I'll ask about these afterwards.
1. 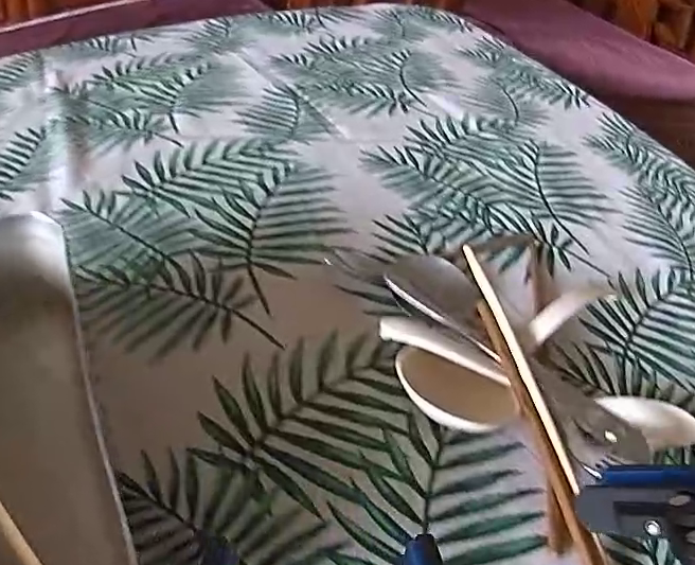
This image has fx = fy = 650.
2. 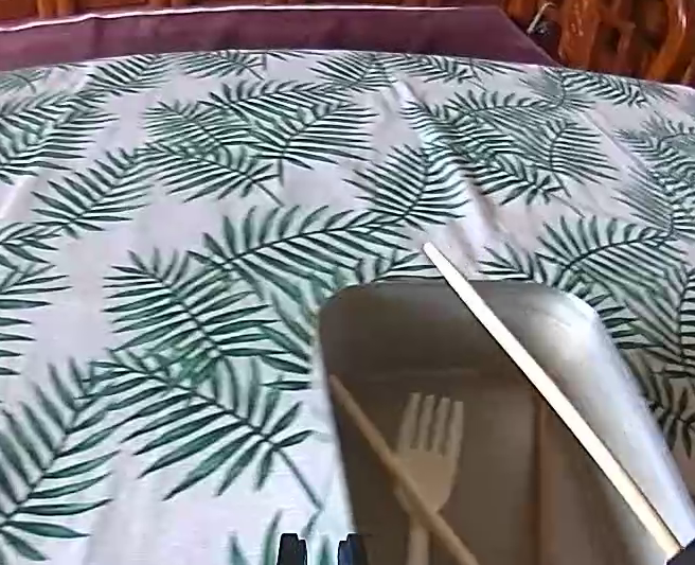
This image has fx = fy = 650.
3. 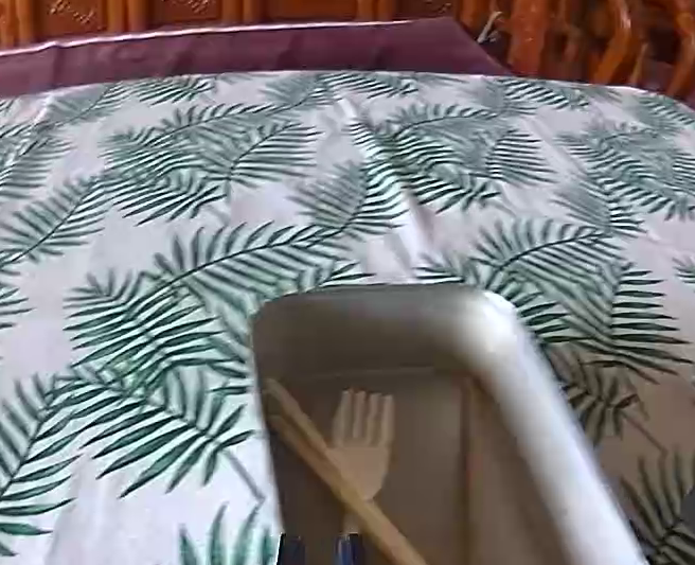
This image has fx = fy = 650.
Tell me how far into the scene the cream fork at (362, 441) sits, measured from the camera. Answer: 0.272 m
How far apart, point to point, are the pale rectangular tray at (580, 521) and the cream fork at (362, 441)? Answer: 0.098 m
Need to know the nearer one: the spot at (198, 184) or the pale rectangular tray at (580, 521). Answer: the pale rectangular tray at (580, 521)
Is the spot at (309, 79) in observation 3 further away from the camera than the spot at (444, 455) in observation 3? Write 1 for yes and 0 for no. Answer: 1
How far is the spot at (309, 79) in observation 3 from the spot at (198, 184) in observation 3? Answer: 0.239 m
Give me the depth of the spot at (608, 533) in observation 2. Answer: 0.241 m
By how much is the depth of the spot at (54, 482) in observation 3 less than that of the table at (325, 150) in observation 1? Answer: 0.198 m
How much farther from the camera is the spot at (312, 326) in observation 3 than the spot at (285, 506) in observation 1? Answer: 0.058 m
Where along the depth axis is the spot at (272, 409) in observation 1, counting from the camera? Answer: 0.271 m
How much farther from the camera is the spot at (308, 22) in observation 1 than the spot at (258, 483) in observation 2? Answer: 0.446 m
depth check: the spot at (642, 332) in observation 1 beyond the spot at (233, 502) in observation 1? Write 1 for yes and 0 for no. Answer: 1
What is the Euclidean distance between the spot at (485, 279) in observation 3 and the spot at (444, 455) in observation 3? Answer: 0.145 m
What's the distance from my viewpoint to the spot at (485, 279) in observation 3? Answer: 0.400 m
